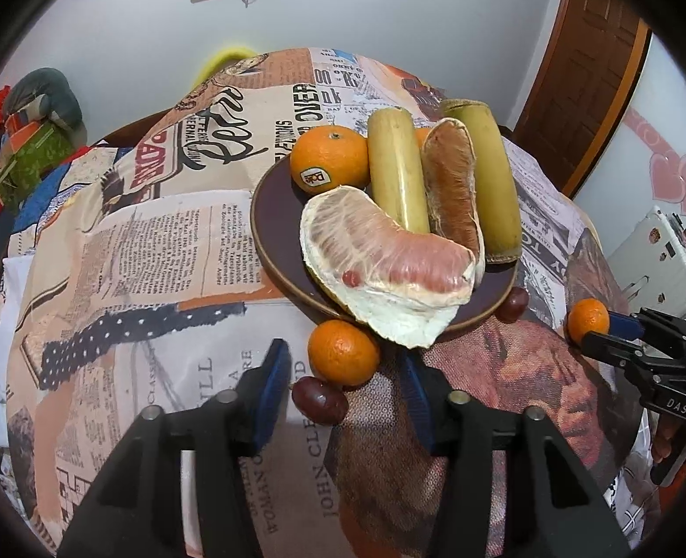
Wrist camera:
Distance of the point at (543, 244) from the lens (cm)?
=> ~19.6 centimetres.
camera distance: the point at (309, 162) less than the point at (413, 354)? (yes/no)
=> No.
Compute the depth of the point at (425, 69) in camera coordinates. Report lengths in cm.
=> ~124.2 centimetres.
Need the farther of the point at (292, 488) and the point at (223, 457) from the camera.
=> The point at (292, 488).
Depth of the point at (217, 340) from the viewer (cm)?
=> ~12.3 centimetres.
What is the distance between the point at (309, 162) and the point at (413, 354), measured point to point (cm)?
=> ~13.2 centimetres.
